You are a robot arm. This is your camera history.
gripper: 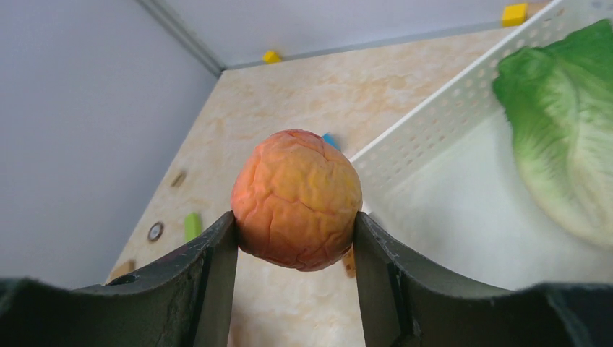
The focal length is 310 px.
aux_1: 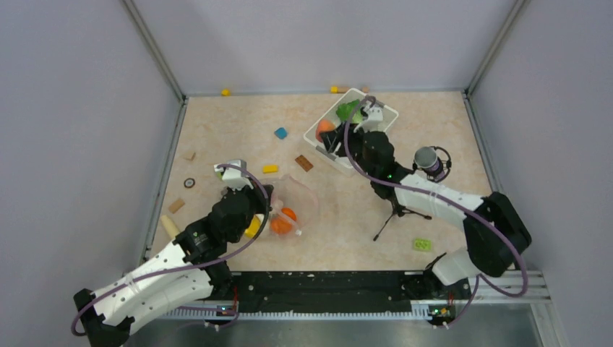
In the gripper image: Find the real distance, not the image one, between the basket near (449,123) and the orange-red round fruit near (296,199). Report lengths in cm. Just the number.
27.9
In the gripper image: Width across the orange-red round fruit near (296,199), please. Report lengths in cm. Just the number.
5.3
